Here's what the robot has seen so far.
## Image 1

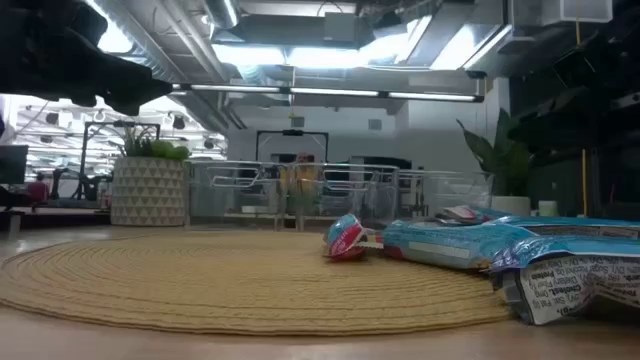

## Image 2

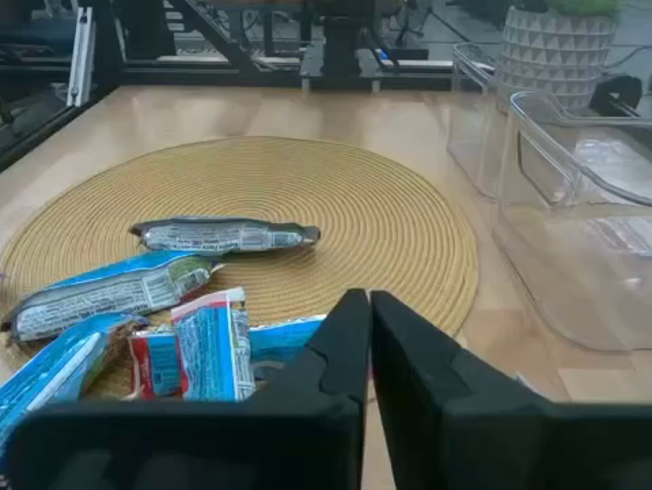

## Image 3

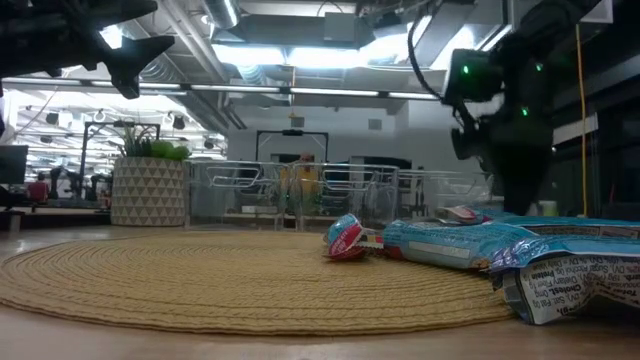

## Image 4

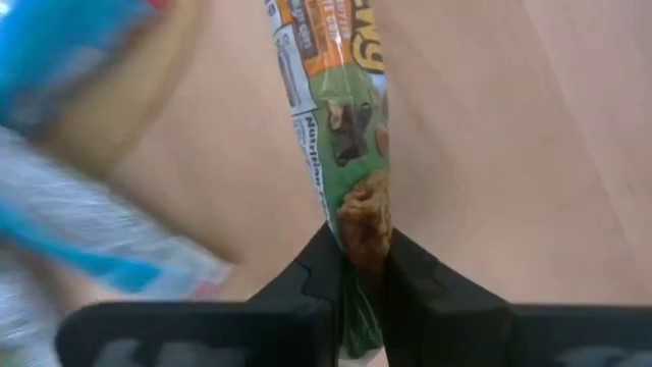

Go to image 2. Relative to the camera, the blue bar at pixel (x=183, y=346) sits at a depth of 21.9 cm.
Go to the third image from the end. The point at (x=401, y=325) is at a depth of 8.6 cm.
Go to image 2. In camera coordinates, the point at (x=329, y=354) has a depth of 7.2 cm.
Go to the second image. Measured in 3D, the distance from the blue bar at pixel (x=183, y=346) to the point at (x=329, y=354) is 16.6 cm.
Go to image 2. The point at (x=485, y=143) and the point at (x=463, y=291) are 26.6 cm apart.
